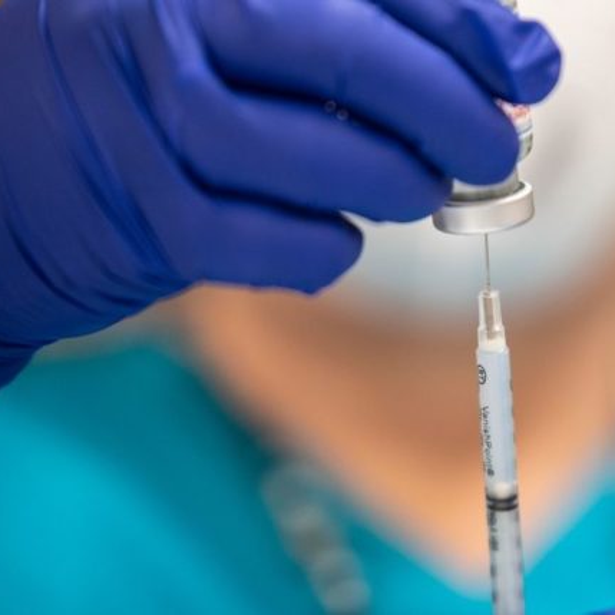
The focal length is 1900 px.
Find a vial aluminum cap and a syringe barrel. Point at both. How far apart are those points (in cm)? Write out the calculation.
Vial aluminum cap: at (486, 211), depth ~ 36.5 cm
Syringe barrel: at (496, 425), depth ~ 39.1 cm
Difference across the image ~ 4.3 cm
Depth difference = 39.1 - 36.5 = 2.6 cm
Distance = sqrt(difference across the image**2 + depth difference**2) = sqrt(4.3**2 + 2.6**2) = 5.0 cm
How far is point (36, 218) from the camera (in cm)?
36.2
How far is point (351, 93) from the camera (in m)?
0.351
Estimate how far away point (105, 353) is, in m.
0.486
